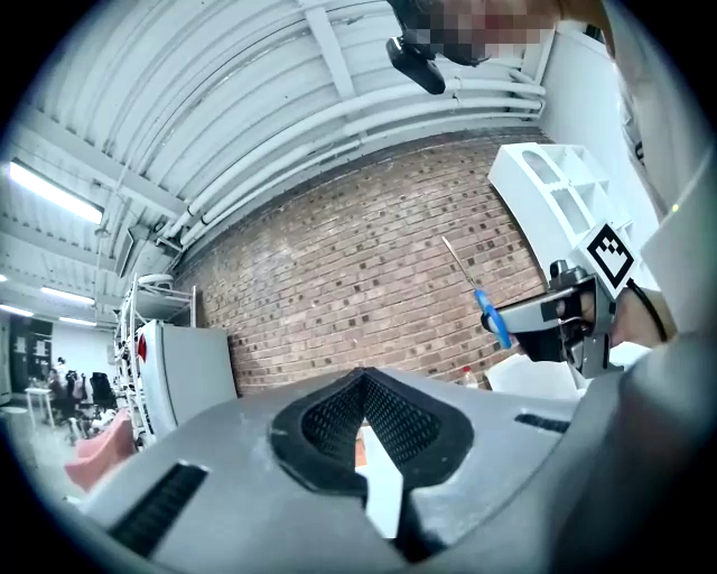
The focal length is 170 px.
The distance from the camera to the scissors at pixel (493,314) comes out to 16.0 cm.
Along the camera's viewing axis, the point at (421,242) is 92.8 cm out.
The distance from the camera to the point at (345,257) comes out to 102.4 cm.
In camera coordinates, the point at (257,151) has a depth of 87.1 cm.
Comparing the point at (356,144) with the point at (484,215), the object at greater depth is the point at (356,144).
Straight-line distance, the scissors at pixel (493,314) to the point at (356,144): 140.4 cm.
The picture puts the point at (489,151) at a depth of 93.3 cm.
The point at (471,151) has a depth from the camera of 96.8 cm.
